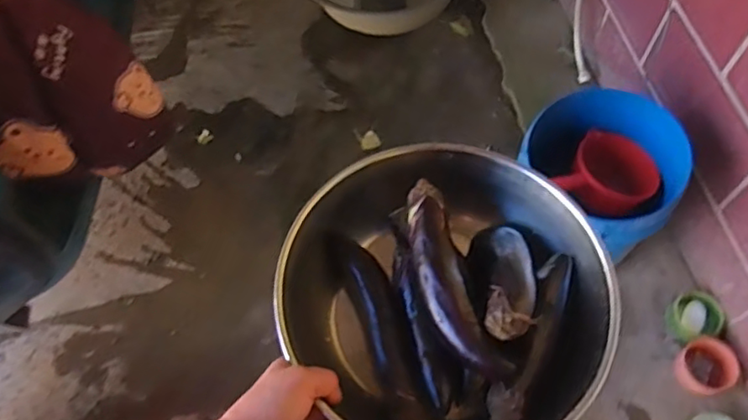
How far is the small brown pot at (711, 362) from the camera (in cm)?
131.5
